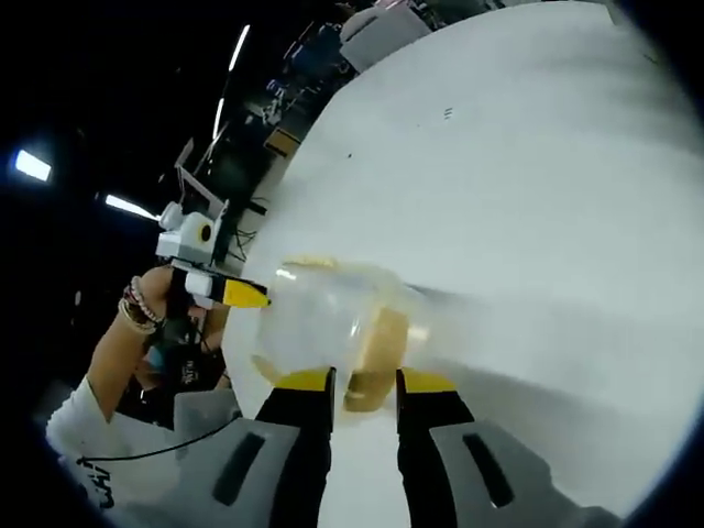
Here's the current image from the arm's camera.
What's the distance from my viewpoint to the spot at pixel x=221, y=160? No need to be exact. 445 centimetres.
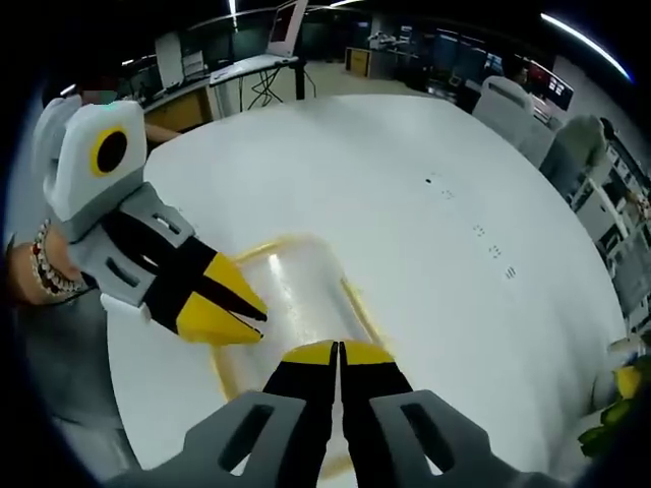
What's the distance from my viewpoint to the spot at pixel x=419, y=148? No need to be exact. 41 centimetres.
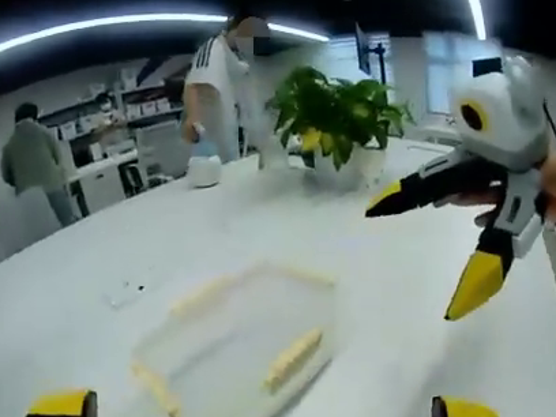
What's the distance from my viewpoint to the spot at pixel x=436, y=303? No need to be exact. 32 centimetres.
